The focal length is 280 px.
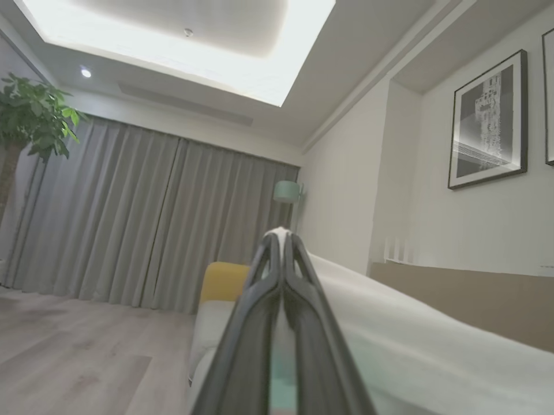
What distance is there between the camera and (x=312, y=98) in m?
2.651

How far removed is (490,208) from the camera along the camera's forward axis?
130.4 centimetres

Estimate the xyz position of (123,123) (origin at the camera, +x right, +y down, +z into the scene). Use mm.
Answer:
(-1722, -951, 3200)

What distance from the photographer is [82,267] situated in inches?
115.21

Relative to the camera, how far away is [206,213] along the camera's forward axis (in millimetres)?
3333

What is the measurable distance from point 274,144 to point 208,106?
91.6 centimetres

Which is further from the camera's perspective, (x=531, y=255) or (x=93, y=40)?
(x=93, y=40)

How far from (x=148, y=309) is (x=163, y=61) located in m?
2.438

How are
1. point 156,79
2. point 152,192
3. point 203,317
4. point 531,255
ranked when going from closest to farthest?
point 531,255
point 203,317
point 156,79
point 152,192

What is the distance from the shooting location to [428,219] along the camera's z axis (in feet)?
5.480

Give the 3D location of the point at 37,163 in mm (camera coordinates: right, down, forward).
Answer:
(-2554, -467, 2976)

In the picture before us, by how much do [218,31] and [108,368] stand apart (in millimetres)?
2304

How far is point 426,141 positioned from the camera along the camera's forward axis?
1.846 m

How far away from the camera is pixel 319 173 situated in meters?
2.909

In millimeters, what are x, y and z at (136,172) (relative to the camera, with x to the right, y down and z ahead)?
(-1590, -394, 3213)

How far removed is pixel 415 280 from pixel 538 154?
0.748 meters

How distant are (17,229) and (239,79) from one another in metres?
2.712

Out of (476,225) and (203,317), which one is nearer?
(476,225)

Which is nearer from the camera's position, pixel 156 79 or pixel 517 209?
pixel 517 209

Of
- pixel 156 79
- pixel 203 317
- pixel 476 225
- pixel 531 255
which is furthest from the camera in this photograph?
pixel 156 79

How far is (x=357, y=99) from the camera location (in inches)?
93.97

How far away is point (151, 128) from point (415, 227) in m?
2.931

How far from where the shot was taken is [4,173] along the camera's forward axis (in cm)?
231.2
